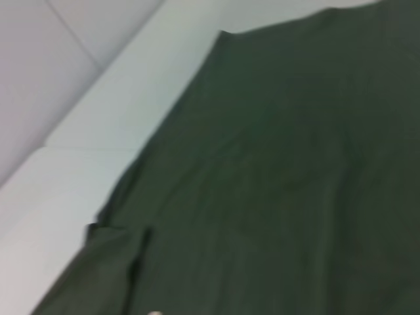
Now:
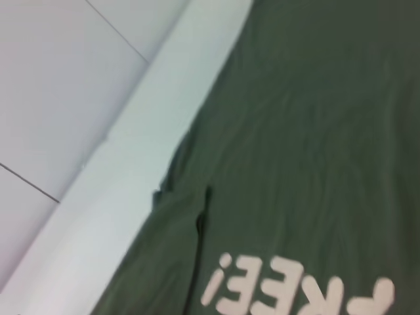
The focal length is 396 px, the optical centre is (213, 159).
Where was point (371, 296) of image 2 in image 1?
out of view
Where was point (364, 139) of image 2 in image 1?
[307, 214]
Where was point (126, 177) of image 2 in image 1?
[60, 196]
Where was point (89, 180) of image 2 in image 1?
[18, 190]
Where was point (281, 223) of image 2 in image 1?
[216, 289]
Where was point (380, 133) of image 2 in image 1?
[322, 212]
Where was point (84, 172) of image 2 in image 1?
[14, 179]
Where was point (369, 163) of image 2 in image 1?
[309, 242]
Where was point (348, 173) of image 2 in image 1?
[287, 248]
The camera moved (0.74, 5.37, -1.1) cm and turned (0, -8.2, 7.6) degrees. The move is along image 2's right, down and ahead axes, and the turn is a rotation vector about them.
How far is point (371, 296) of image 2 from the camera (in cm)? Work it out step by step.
In image 1: out of view, so can't triangulate
Estimated depth ~ 27.1 cm
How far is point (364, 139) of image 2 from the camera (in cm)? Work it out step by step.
In image 1: (307, 214)
Lens distortion: small
With the camera's turn undone = (307, 214) rotated by (0, 8.2, -7.6) degrees = (376, 199)
Parallax in y = 199 - 139 = 60 px
Pixels from centre = 199 - 159 = 40 px
Depth = (focal length * move down - pixels from centre * move ahead) / parallax = (396 * 5.37 - 40 * (-1.1)) / 60 = (2126.52 - (-44)) / 60 = 2170.52 / 60 = 36.2 cm
